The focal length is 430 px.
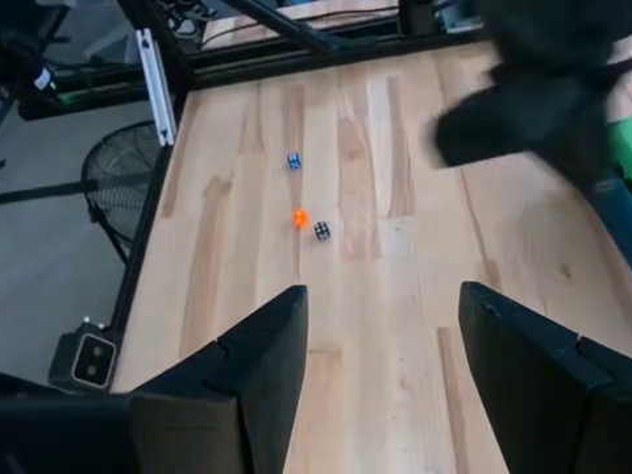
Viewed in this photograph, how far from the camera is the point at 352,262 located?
44.3 centimetres

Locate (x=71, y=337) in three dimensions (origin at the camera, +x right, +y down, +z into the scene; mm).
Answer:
(-224, 93, 413)

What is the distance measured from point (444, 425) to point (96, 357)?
32.2cm

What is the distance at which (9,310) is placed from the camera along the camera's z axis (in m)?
1.668

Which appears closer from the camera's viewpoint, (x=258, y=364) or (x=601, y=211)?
(x=258, y=364)

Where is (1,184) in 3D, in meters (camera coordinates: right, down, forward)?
(-1.463, -0.244, 2.118)

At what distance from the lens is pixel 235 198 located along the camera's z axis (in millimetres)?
531

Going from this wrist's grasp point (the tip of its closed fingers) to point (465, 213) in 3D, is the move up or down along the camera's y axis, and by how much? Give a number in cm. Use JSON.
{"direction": "up", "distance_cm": 4.2}

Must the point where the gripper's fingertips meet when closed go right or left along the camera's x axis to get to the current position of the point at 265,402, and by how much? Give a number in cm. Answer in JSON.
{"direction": "left", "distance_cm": 2.8}

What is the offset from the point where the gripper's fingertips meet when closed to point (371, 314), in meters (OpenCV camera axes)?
(0.034, 0.056, 0.300)

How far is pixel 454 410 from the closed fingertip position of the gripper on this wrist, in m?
0.284

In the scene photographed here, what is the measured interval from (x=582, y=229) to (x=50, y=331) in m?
1.695

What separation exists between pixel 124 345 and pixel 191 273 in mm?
98

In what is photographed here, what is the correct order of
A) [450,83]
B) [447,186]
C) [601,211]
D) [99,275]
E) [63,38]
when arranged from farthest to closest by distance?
1. [63,38]
2. [99,275]
3. [450,83]
4. [447,186]
5. [601,211]

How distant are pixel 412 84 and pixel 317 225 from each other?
254 millimetres

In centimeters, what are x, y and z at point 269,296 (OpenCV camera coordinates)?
(-4.7, 6.1, 44.6)

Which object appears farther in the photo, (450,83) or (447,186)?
(450,83)

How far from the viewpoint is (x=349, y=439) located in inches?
13.94

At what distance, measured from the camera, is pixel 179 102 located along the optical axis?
2.190 ft

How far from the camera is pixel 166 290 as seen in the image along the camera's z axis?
481mm

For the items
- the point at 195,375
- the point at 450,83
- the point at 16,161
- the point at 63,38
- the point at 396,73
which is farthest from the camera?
the point at 63,38

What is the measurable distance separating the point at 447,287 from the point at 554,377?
0.353m

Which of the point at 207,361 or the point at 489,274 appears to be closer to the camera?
the point at 207,361

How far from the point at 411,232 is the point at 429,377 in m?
0.151

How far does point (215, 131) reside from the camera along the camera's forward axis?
23.99 inches

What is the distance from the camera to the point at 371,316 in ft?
1.334

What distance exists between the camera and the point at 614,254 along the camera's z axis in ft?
1.240
